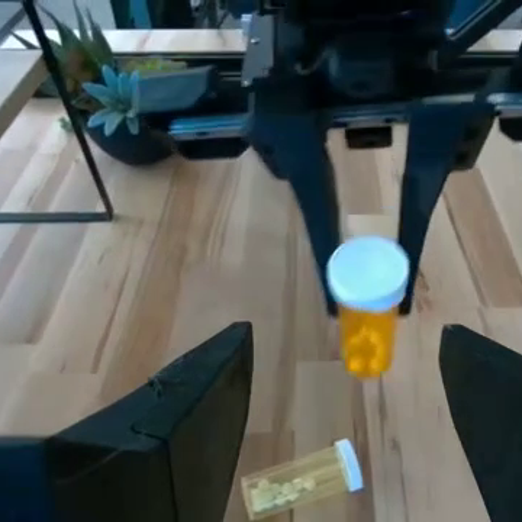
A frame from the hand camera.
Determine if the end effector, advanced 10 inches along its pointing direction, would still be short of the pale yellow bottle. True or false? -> false
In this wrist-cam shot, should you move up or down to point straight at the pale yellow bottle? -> down
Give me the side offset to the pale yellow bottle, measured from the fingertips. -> left by 0.6 inches
